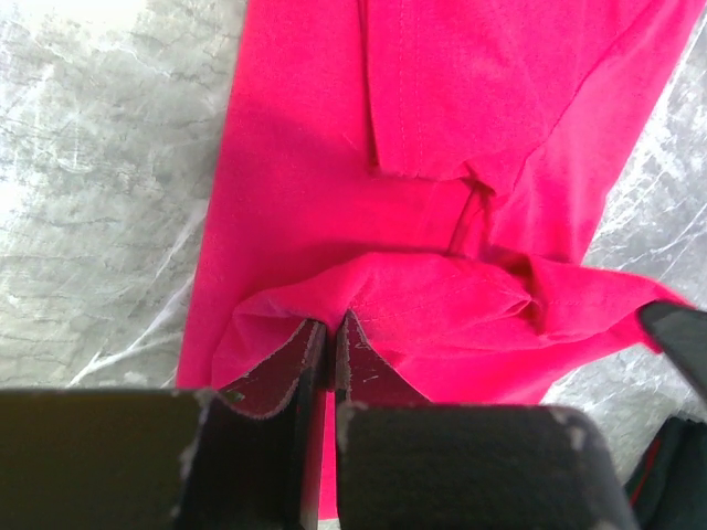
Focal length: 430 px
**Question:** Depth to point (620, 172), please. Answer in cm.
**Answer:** 25.3 centimeters

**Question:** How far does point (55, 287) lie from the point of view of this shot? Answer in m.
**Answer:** 0.145 meters

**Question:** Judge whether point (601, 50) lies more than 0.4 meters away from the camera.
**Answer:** No

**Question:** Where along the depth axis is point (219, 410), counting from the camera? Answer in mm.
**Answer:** 36 millimeters

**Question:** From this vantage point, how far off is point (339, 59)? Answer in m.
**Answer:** 0.154 meters

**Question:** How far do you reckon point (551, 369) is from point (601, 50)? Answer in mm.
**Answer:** 163 millimeters

